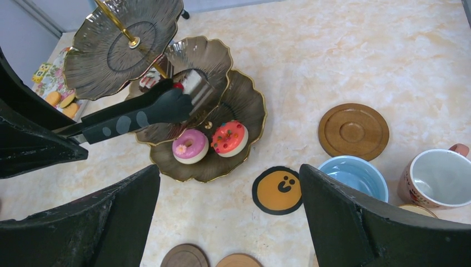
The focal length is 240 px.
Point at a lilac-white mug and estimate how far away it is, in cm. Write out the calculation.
Position in the image: (444, 178)
Opposite edges: (434, 149), (434, 207)
Apparent span = 207 - 149 = 58 px
Actual span ≈ 6.9 cm
Distance = focal length · actual span / apparent span = 240 · 6.9 / 58 = 28.6 cm
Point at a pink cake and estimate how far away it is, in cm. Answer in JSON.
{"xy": [190, 145], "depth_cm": 44.1}
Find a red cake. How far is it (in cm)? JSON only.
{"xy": [229, 138], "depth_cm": 42.1}
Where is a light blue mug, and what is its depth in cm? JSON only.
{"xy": [351, 173], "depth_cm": 36.0}
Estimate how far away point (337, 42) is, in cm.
50.1
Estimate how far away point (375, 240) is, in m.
0.071
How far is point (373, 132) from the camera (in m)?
0.396
